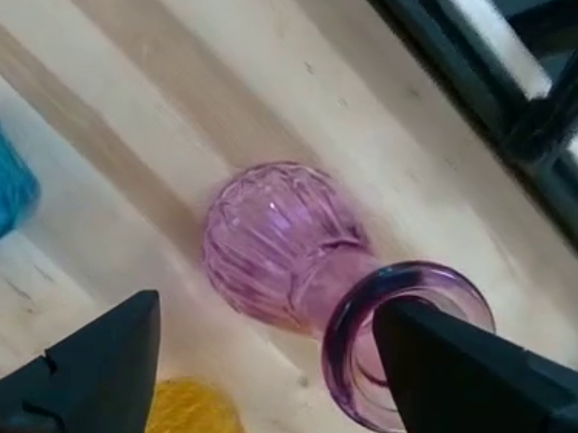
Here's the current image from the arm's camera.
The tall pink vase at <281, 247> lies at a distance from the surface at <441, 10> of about 11.6 centimetres.
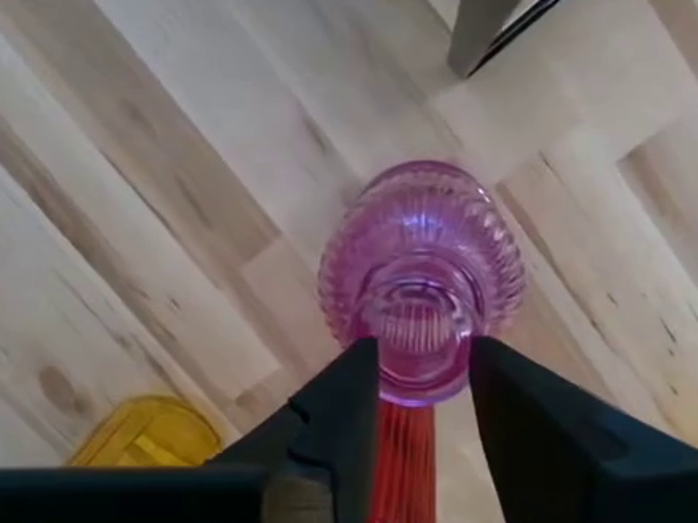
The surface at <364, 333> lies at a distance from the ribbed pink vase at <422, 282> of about 1.9 centimetres.
